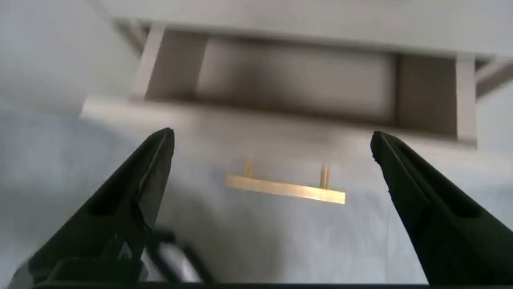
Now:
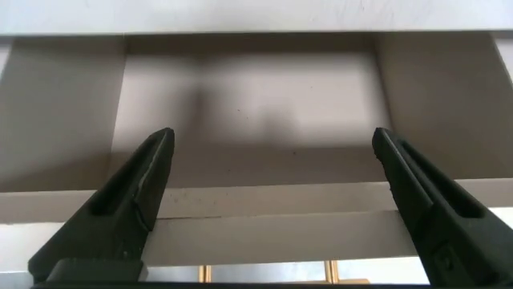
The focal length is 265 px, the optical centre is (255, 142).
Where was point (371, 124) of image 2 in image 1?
[381, 107]
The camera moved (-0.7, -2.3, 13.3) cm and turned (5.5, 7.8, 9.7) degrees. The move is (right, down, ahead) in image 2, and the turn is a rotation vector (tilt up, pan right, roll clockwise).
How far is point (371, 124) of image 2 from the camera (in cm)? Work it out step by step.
In image 1: (381, 107)
Lens distortion: small
With the camera's turn undone = (381, 107) rotated by (-5.5, -7.8, -9.7) degrees = (333, 117)
Parallax in x = 333 - 371 = -38 px
Pixels from centre = 333 - 255 = 78 px
Depth = (focal length * move right - pixels from centre * move ahead) / parallax = (265 * (-0.7) - 78 * 13.3) / (-38) = (-185.5 - 1037.4) / (-38) = -1222.9 / (-38) = 32.2 cm
